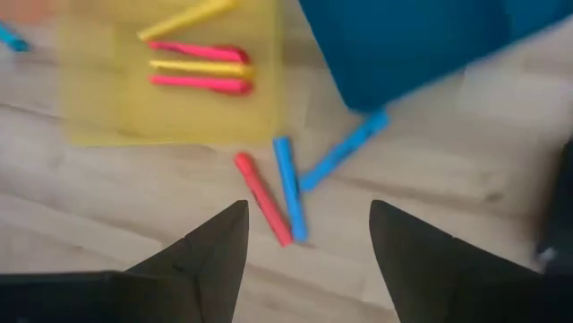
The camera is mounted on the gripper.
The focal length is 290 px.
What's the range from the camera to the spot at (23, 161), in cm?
44.2 cm.

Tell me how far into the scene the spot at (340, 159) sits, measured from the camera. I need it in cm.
32.0 cm.

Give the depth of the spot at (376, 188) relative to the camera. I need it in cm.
32.4 cm.

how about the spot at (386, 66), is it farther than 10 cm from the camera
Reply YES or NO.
YES.

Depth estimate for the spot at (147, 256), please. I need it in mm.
406 mm.

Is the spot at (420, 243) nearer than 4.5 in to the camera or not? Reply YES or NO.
YES.

